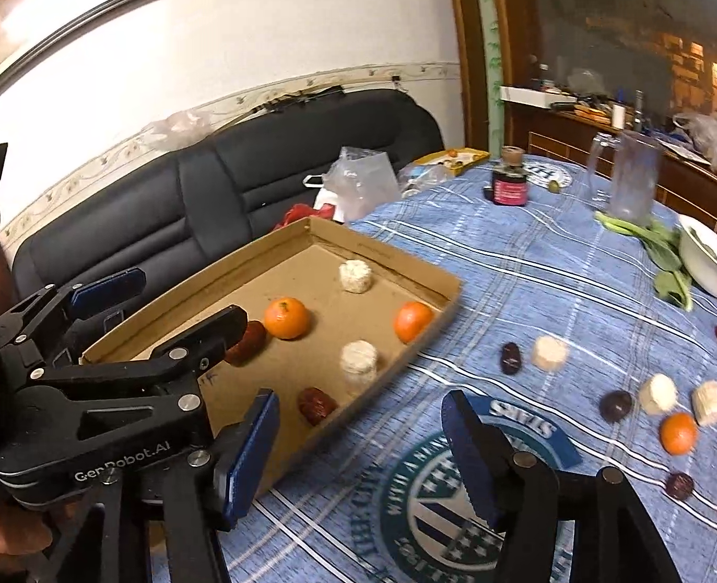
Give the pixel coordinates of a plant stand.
plant stand not found
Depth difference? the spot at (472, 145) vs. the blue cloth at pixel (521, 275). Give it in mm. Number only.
1076
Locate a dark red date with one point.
(252, 342)
